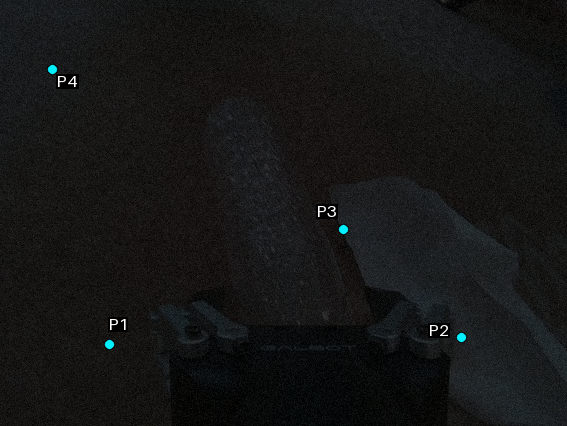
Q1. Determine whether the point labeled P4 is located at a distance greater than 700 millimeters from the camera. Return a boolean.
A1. False

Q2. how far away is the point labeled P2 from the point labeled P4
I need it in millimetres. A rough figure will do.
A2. About 401 millimeters

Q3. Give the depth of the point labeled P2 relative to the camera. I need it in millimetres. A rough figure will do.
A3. About 243 millimeters

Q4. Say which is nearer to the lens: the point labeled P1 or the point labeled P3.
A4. The point labeled P1

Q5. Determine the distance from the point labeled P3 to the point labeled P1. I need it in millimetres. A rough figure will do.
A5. About 186 millimeters

